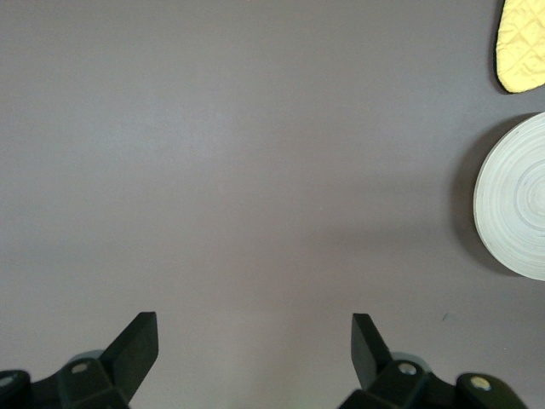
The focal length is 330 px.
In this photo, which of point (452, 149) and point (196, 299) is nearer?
point (452, 149)

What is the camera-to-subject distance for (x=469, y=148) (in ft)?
1.923

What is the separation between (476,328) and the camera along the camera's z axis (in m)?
0.638

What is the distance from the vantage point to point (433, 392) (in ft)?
0.328

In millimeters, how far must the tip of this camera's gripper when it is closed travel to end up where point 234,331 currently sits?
520

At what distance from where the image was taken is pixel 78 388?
0.095 m

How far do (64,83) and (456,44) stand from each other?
68.4 centimetres

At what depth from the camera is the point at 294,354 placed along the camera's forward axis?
653 mm

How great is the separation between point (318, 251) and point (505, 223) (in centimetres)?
33.1

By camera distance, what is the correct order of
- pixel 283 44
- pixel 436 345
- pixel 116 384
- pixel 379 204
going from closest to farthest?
pixel 116 384 → pixel 283 44 → pixel 379 204 → pixel 436 345

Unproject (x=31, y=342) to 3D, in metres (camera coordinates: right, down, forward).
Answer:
(-0.490, 0.269, 0.657)

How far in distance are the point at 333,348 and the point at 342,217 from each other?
10.33 inches

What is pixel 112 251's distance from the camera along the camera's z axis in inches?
24.60

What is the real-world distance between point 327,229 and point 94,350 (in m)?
0.524

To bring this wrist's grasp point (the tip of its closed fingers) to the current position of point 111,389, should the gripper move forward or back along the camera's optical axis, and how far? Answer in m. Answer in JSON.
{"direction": "back", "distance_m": 0.076}

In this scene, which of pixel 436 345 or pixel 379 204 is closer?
pixel 379 204

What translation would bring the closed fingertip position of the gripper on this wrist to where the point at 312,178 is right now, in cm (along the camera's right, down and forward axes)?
(7.7, -11.6, 43.2)

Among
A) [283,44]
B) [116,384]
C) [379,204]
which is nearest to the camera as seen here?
[116,384]

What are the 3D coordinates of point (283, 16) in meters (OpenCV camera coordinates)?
(0.013, -0.324, 0.554)

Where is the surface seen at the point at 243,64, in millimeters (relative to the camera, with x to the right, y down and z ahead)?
(-55, -248, 567)

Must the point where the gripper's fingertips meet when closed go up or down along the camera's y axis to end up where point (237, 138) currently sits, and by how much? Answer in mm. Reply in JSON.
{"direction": "up", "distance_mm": 186}

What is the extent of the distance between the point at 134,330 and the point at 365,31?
1.933 feet

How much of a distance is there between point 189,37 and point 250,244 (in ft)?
1.240

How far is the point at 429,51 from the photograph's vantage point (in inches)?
22.08

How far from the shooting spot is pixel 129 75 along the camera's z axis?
1.880ft

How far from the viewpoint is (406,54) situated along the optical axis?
56.2cm
